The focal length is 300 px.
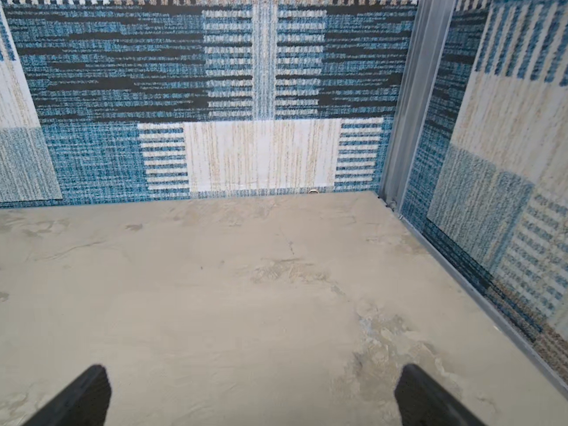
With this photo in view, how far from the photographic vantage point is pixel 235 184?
19.88 inches

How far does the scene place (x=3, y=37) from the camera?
359mm

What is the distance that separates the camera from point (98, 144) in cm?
43.6

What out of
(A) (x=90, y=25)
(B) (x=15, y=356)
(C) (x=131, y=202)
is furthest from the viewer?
(C) (x=131, y=202)

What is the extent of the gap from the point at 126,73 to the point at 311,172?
31.9 cm

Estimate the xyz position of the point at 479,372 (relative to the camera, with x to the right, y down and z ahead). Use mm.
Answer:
(153, 119, 251)

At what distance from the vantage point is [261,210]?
441 mm

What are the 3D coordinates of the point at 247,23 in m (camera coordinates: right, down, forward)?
(-0.053, -0.246, 0.411)

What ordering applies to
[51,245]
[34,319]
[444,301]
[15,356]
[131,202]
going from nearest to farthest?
[15,356] → [34,319] → [444,301] → [51,245] → [131,202]

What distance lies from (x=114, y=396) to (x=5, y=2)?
18.31 inches

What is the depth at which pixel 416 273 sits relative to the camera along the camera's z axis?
0.346 meters

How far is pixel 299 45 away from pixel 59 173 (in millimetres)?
415

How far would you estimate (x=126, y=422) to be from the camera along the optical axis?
7.59 inches

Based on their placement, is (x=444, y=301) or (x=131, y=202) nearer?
(x=444, y=301)

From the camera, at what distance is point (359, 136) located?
0.511 m

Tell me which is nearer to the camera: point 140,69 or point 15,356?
point 15,356

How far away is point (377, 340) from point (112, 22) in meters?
0.475

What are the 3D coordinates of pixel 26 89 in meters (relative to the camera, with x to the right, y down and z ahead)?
(-0.368, -0.165, 0.388)

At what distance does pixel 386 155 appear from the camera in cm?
53.0

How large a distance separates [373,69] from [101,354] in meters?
0.489

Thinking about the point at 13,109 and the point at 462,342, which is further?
the point at 13,109

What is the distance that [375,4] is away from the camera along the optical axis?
435 millimetres

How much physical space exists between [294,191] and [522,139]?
303mm
